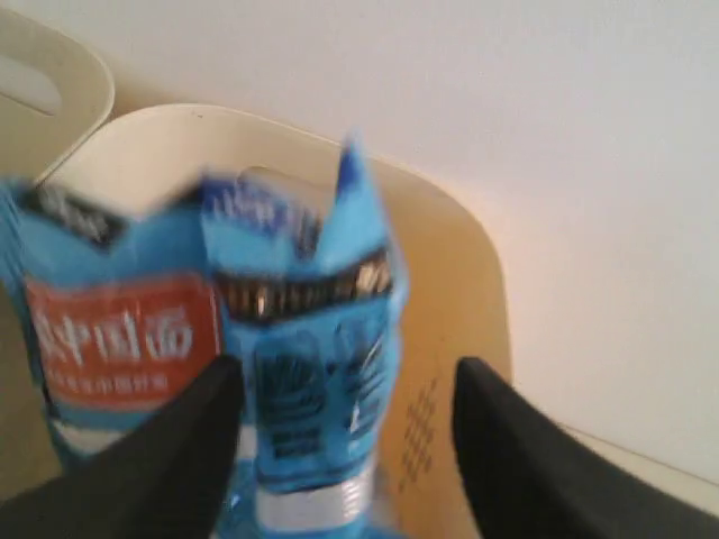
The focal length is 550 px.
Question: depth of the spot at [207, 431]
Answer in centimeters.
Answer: The spot at [207, 431] sits about 9 centimeters away.

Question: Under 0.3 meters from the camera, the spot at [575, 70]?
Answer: yes

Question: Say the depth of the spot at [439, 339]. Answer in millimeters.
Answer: Looks like 249 millimeters.

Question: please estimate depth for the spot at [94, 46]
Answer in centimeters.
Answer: The depth is 26 centimeters.

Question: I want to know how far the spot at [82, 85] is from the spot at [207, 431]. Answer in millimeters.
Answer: Estimated: 229 millimeters.

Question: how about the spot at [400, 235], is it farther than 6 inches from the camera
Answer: yes

